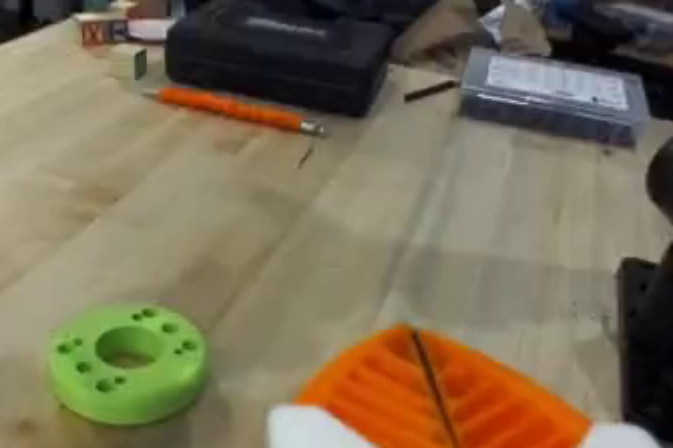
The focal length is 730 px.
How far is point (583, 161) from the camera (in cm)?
73.0
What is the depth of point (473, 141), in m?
0.75
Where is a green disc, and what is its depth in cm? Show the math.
Pixel: (129, 348)
Opposite edges: (49, 364), (205, 364)
Size in the image = 205 - 49 = 156 px
Actual size ≈ 8.5 cm
Distance = focal length * actual size / size in the image = 730 * 8.5 / 156 = 39.8 cm
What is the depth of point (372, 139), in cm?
73.3
